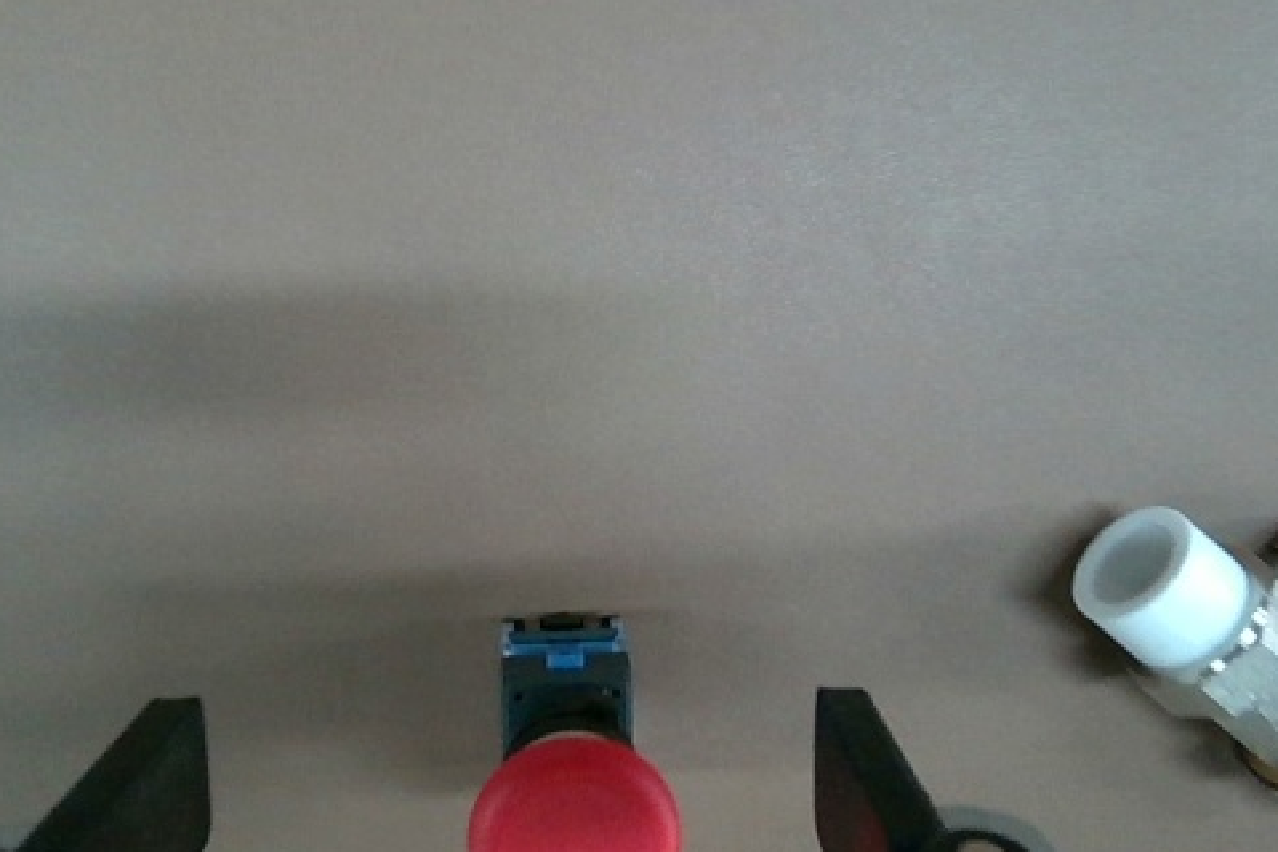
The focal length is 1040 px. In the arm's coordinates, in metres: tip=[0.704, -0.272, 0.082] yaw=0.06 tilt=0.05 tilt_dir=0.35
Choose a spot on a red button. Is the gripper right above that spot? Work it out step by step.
Red button: pixel (576, 818)
Spot straight below the gripper: (521, 548)
Offset right in the image ≈ 0.009 m
Offset up in the image ≈ -0.029 m
Image right, in the arm's axes = (cos(yaw), sin(yaw)) = (cos(0.06), sin(0.06)) = (0.998, 0.060)
Image up, in the arm's axes = (-sin(yaw), cos(yaw)) = (-0.060, 0.998)
Move = offset right × image right + offset up × image up = 0.009 × (0.998, 0.060) + (-0.029) × (-0.060, 0.998) = (0.011, -0.028) m
New position = tip + move = (0.704, -0.272) + (0.011, -0.028) = (0.715, -0.300) m
Distance to move = √(0.011² + (-0.028)²) = 0.030 m
Lined up (within 0.02 m)? 0.030 ≥ 0.02, so no
